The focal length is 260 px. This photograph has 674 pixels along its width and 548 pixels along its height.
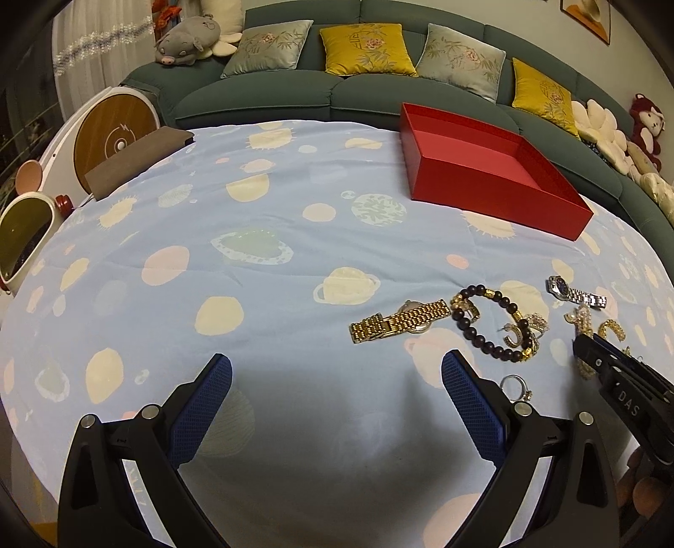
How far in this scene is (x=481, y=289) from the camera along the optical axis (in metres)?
0.175

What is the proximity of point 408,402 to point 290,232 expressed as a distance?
155mm

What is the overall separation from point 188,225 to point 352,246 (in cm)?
15.5

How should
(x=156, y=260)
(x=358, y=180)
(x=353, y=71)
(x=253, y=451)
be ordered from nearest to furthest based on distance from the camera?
(x=253, y=451) < (x=156, y=260) < (x=358, y=180) < (x=353, y=71)

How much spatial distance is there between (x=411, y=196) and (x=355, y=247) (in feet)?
0.322

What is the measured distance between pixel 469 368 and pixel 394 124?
0.891 m

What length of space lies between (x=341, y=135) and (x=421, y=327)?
31.0 cm

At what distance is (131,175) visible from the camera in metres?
0.288

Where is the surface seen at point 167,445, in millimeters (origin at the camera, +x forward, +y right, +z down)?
(54, -51, 48)

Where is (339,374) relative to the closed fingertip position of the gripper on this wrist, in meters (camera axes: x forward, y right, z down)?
(0.009, 0.001, 0.016)

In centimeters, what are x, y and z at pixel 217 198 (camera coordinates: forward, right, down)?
(24.0, -12.5, -8.8)

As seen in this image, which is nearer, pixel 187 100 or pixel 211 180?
pixel 211 180

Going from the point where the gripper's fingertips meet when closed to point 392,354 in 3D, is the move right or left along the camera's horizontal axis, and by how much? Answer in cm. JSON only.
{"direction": "right", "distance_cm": 3.2}

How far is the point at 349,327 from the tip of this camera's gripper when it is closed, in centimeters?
3.0

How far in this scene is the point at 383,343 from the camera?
0.500 feet

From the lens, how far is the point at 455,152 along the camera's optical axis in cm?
33.6

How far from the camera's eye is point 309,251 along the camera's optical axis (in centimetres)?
19.7

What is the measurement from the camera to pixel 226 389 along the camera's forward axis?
104 mm

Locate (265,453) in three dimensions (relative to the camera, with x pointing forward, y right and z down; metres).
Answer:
(0.110, -0.038, 0.087)

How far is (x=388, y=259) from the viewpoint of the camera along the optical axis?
19.5cm

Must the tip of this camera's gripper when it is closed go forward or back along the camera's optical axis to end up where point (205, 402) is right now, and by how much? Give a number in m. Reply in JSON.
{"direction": "back", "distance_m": 0.047}

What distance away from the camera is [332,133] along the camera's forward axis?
34.7cm

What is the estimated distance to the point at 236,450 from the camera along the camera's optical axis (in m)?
0.109

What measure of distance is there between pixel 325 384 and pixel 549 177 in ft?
1.365

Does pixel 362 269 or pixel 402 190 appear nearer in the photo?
pixel 362 269

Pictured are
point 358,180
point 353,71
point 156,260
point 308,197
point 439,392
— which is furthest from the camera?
point 353,71

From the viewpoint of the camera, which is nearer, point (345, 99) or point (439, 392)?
point (439, 392)
